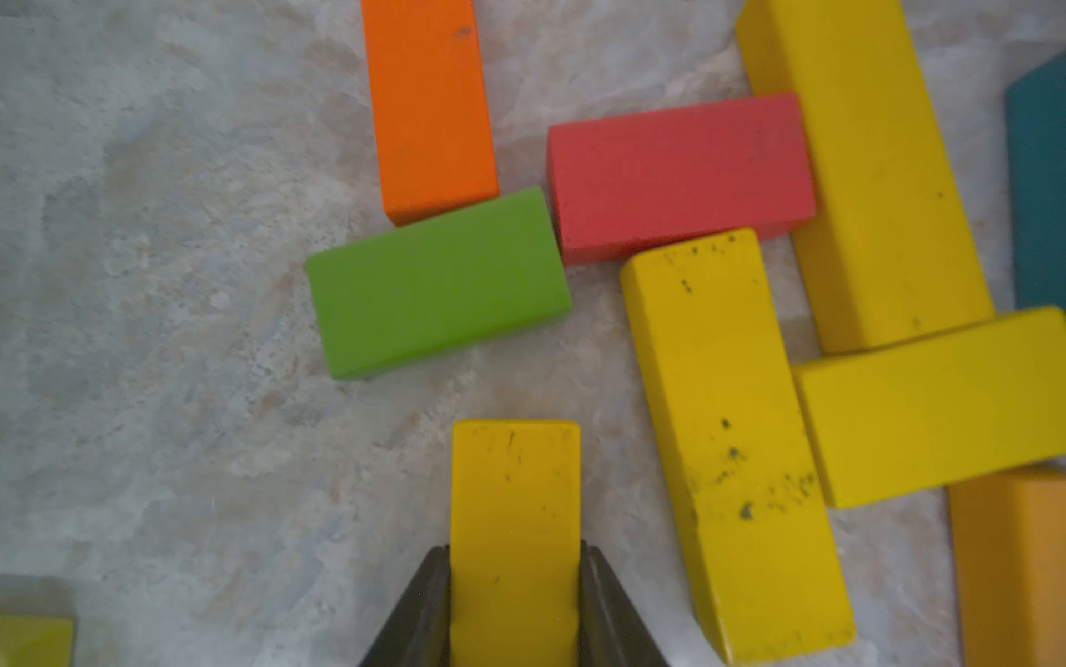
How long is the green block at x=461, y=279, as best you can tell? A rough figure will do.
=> My estimate is 6 cm.
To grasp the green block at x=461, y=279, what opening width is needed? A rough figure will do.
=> About 3 cm.
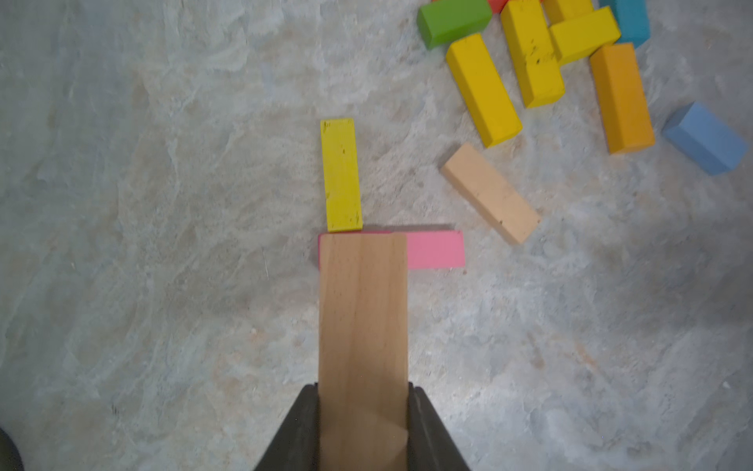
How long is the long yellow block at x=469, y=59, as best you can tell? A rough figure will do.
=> My estimate is 9 cm.
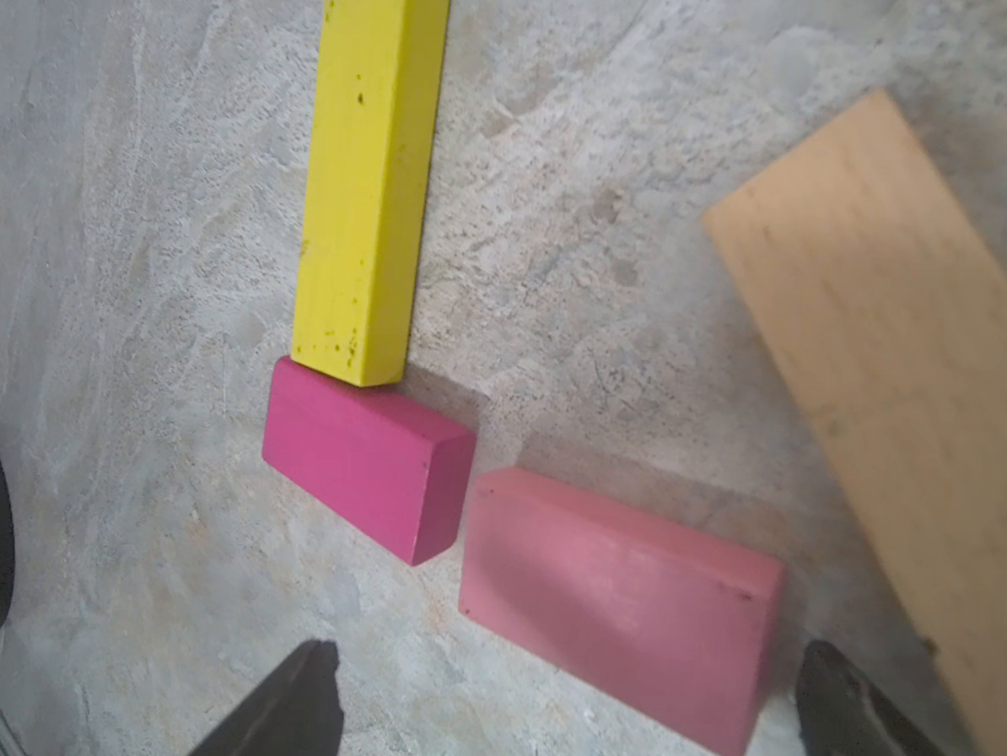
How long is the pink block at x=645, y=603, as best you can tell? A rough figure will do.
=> My estimate is 6 cm.
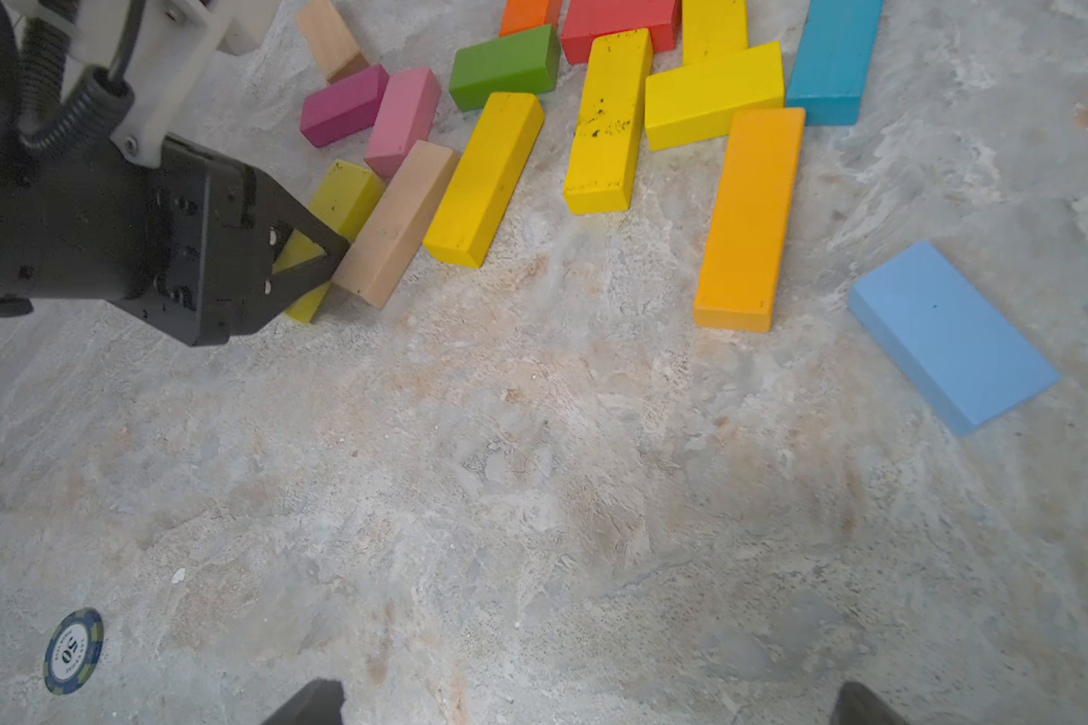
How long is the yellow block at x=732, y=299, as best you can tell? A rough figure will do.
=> My estimate is 9 cm.
